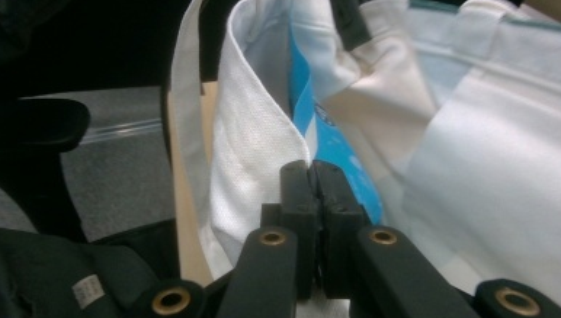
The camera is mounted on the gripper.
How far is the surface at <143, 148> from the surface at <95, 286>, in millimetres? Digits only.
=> 1129
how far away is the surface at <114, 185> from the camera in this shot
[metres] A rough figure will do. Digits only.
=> 1.30
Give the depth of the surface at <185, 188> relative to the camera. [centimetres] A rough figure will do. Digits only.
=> 41
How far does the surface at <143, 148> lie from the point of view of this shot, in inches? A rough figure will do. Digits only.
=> 56
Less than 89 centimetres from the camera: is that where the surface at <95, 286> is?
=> yep
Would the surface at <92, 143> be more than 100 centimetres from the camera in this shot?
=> yep
